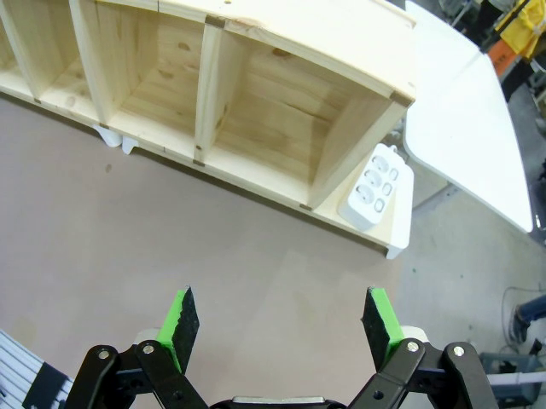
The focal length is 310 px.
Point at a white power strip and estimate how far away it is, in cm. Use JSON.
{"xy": [363, 208], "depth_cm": 50.0}
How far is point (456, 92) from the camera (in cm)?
95.3
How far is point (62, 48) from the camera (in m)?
0.45
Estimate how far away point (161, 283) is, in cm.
46.0
